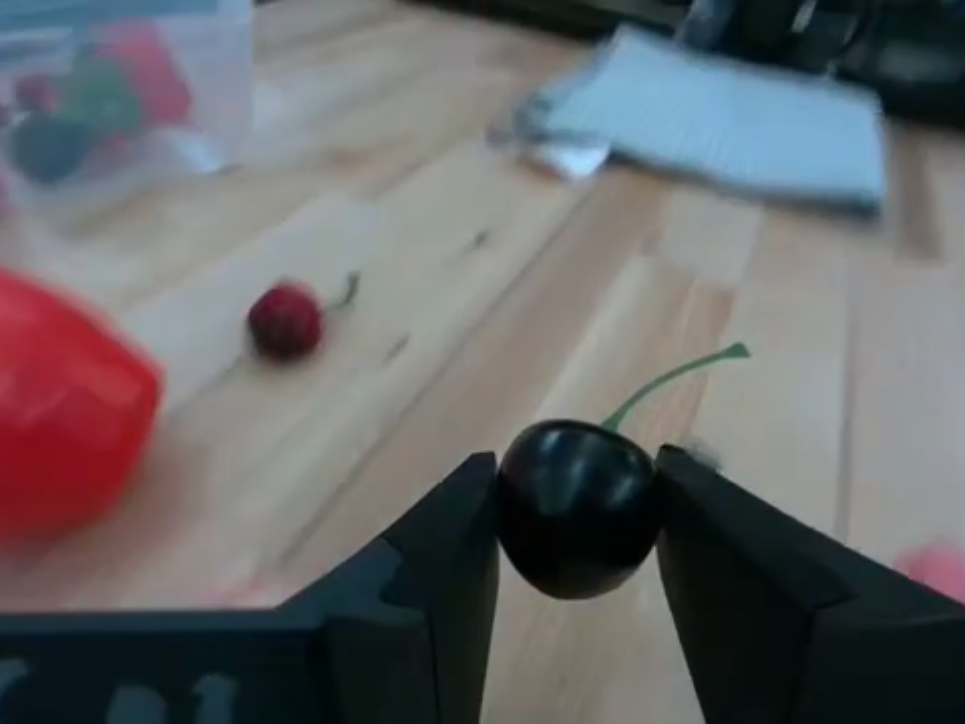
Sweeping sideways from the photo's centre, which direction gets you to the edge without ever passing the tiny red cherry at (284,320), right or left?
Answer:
Right
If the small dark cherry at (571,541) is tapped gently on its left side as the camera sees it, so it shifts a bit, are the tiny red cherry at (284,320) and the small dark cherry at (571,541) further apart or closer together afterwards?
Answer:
Further apart
